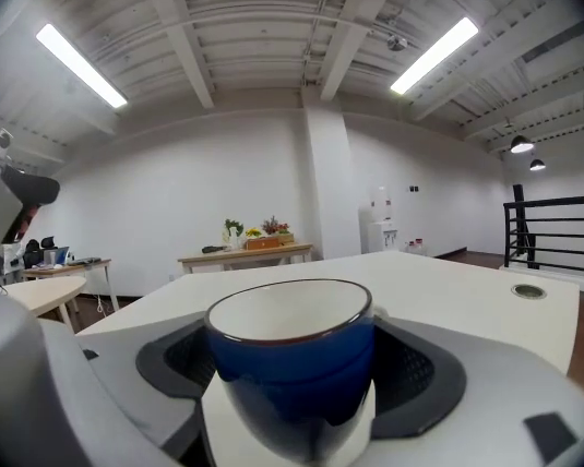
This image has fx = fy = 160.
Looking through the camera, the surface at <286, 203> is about 2.26 m away.
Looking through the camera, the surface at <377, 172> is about 2.50 m away.
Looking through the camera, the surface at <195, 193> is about 2.04 m away.
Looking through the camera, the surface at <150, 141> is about 1.85 m away.
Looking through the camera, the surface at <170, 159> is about 1.94 m away.
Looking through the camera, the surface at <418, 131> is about 2.63 m away.
